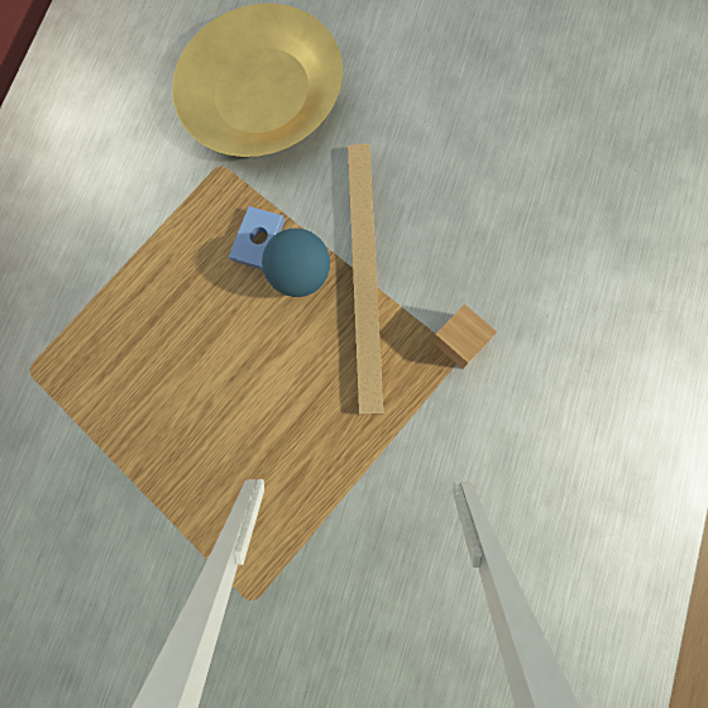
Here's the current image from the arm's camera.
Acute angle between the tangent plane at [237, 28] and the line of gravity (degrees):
63°
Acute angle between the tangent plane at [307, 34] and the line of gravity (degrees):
63°
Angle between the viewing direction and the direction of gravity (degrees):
12°
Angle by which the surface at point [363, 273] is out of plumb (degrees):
90°
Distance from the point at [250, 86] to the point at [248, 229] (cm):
18.0 centimeters
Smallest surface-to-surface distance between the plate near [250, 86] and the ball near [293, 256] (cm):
10.0 centimeters
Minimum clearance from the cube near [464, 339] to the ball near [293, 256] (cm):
12.0 centimeters
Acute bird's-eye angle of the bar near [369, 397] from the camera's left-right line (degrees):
88°
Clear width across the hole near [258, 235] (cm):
2.0 centimeters
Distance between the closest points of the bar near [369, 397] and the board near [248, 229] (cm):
7.3 centimeters
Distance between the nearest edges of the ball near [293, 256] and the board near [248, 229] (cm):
1.3 centimeters
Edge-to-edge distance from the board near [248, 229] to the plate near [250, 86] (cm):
5.3 centimeters
